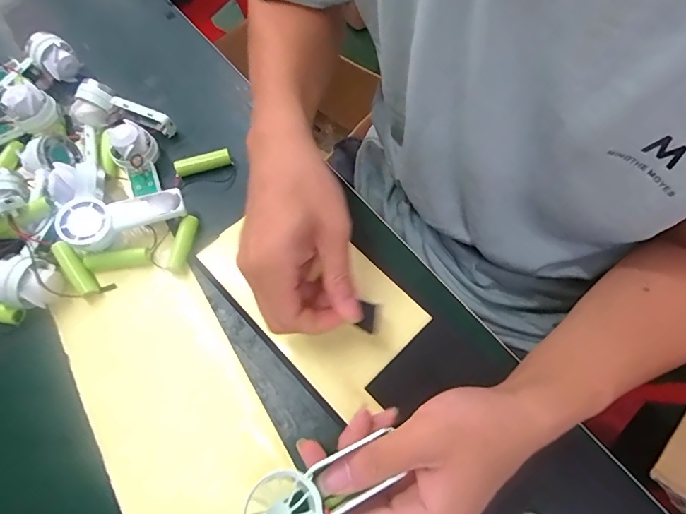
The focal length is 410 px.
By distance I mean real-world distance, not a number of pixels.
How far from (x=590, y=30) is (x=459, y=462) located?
0.23m

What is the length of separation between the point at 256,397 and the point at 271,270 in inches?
4.41

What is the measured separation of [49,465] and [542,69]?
0.42 metres

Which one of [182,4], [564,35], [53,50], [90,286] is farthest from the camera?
[182,4]

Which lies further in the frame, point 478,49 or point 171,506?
point 171,506

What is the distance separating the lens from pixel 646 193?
24.5cm

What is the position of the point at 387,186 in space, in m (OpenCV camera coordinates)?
(0.052, -0.082, 0.474)

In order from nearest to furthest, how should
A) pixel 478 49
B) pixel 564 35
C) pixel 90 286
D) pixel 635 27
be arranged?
1. pixel 635 27
2. pixel 564 35
3. pixel 478 49
4. pixel 90 286

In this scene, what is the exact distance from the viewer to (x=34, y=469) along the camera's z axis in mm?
310

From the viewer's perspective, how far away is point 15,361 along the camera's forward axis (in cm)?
32.6

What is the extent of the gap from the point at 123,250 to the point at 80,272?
0.113 ft

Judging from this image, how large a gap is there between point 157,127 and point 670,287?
0.45 metres

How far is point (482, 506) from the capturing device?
0.22m

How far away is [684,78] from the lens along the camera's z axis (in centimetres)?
18.8

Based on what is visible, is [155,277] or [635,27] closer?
[635,27]

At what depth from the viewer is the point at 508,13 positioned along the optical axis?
0.701ft

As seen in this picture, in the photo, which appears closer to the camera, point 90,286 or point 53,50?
point 90,286

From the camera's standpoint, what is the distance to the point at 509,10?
0.696 ft

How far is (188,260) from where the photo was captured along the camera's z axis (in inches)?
13.59

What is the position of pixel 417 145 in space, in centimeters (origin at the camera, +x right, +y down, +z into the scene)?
(5.7, -8.4, 31.0)

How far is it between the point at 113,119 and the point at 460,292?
0.39 m

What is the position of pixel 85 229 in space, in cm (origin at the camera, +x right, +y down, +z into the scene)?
(-20.0, -2.2, 32.9)

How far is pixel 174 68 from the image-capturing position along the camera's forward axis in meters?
0.48
